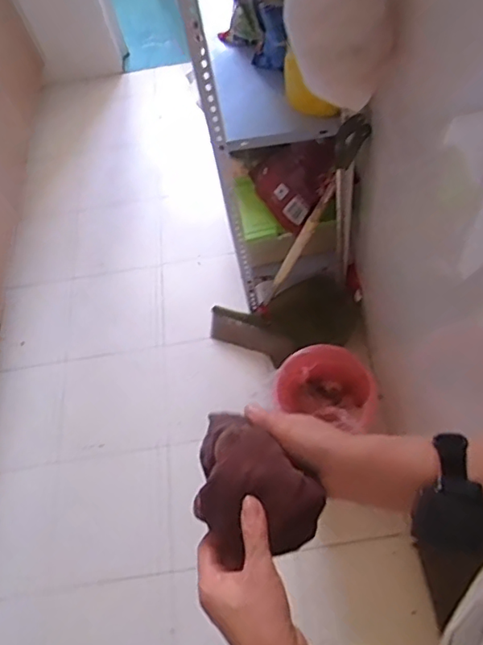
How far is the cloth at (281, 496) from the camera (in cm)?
48.9
